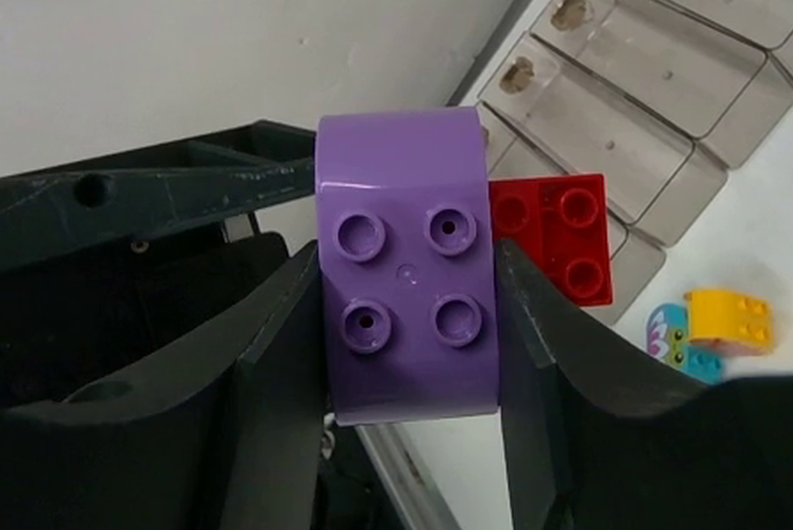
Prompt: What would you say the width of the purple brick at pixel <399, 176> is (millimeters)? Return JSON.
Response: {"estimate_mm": 31}

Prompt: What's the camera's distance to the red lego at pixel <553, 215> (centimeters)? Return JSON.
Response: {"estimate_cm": 15.3}

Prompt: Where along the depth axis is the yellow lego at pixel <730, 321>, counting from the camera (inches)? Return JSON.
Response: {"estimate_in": 17.2}

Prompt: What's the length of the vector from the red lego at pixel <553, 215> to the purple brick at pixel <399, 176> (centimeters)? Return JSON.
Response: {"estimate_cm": 4.0}

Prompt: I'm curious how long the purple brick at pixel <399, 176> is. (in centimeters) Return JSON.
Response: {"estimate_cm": 5.8}

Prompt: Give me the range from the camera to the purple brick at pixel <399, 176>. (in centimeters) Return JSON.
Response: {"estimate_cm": 13.1}

